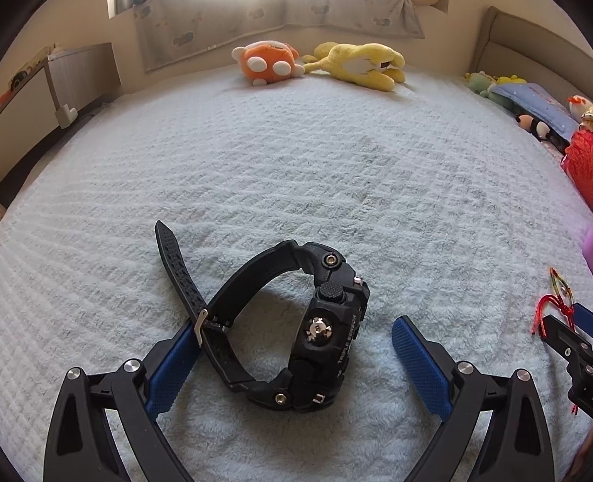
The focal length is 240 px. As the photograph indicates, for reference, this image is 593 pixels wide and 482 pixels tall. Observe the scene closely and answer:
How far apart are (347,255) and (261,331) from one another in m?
0.065

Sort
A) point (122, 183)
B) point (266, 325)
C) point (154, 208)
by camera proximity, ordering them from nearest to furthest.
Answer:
1. point (266, 325)
2. point (154, 208)
3. point (122, 183)

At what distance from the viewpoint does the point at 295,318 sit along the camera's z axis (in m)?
0.111

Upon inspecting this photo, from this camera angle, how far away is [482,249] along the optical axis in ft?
0.443

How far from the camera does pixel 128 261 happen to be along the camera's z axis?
132mm

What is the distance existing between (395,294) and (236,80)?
0.534 metres

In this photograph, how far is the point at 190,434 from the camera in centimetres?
7.2

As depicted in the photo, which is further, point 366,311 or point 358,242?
point 358,242

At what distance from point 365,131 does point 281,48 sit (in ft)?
1.072

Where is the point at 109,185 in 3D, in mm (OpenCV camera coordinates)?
(-203, -63, 192)

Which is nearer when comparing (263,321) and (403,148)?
(263,321)

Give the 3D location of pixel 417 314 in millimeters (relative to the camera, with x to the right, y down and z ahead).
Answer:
(64, 38, 109)

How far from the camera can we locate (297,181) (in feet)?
0.585

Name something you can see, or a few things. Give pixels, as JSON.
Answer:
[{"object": "low cabinet", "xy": [52, 89]}, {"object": "bracelet", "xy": [558, 294]}, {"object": "red bag", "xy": [588, 170]}, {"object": "black sport watch", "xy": [299, 328]}]

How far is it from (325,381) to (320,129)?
0.242 metres

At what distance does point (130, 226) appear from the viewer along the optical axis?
0.498 feet

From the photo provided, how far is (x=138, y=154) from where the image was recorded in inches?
9.03

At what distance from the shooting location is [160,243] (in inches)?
4.64
